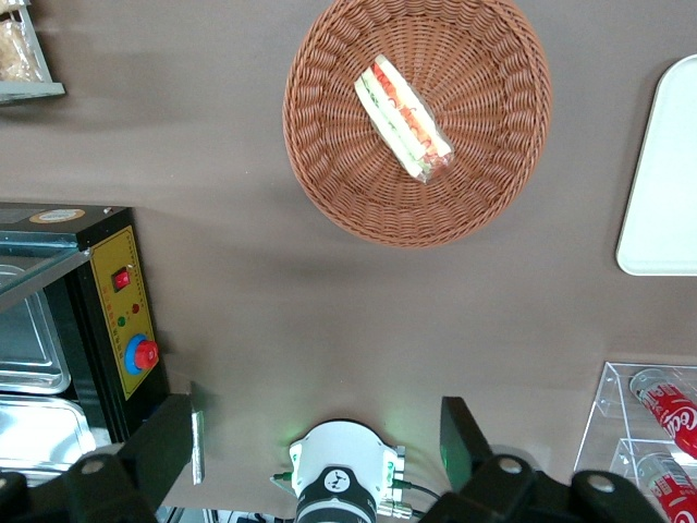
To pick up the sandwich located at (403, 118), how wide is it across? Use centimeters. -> Around 5 centimetres
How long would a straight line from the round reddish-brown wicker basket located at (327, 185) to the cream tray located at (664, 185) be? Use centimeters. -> Around 42 centimetres
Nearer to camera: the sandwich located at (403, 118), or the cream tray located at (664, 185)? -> The sandwich
